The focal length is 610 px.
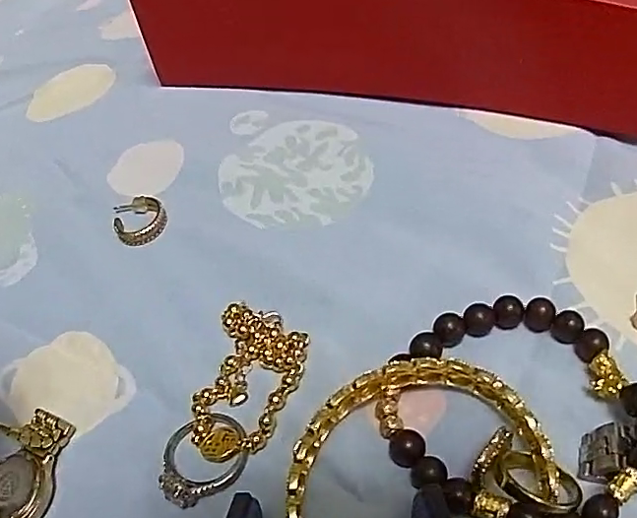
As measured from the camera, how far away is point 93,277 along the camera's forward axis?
178mm

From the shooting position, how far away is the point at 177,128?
22.4 centimetres

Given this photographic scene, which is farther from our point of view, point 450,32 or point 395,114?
point 395,114

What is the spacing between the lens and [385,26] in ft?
0.633

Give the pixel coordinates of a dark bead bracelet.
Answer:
(531,322)

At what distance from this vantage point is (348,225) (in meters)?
0.177

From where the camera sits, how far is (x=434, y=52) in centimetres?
19.4

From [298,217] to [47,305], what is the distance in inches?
3.22

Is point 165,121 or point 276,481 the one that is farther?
point 165,121

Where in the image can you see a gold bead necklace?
(261, 340)

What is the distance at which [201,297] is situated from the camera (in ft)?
0.546

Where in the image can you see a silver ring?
[191, 485]

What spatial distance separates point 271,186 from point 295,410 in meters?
0.080

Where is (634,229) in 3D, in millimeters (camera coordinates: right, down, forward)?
(93, -11, 162)

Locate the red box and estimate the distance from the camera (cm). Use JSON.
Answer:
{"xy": [462, 36], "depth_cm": 18.5}

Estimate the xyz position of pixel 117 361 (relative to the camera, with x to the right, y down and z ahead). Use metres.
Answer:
(-0.054, 0.027, 0.156)

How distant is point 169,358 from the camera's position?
154 mm

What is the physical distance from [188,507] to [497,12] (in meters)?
0.165

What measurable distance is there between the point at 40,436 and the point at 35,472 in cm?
1.0

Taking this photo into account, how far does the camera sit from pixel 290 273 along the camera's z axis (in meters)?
0.168

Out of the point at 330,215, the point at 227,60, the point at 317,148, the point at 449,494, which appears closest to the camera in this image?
the point at 449,494
